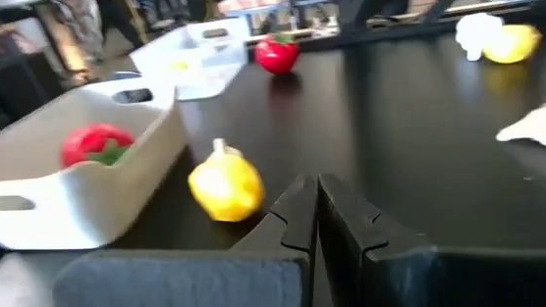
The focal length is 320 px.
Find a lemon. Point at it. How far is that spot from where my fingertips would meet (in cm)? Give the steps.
Where the fingertips would meet: pixel (319, 189), depth ≈ 11.0 cm
Lemon: pixel (226, 186), depth ≈ 24.6 cm
Ahead = object depth - fingertip depth = 24.6 - 11.0 = 13.6 cm
Right of the fingertips ≈ -5.9 cm
Down from the fingertips ≈ 2.2 cm
Straight-line distance = √(ahead² + right² + down²) = √(13.6² + (-5.9)² + 2.2²) = 15.0 cm
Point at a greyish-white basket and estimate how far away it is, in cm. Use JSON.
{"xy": [81, 175], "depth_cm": 23.2}
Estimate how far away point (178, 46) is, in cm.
59.9
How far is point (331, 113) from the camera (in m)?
0.40
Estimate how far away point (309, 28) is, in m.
0.70
